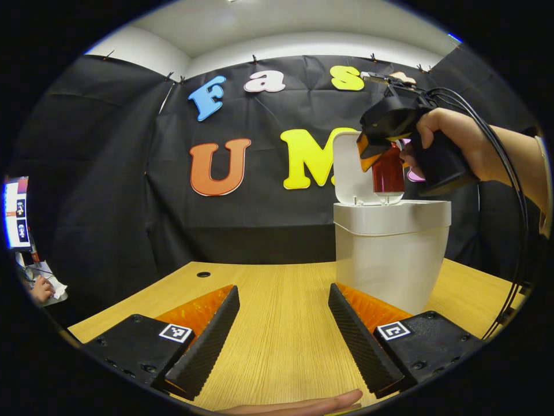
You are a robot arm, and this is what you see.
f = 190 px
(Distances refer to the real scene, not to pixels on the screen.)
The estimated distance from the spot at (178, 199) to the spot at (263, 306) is 62.7 cm.
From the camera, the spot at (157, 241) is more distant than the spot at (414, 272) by 51.9 cm.
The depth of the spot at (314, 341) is 24.7 cm.
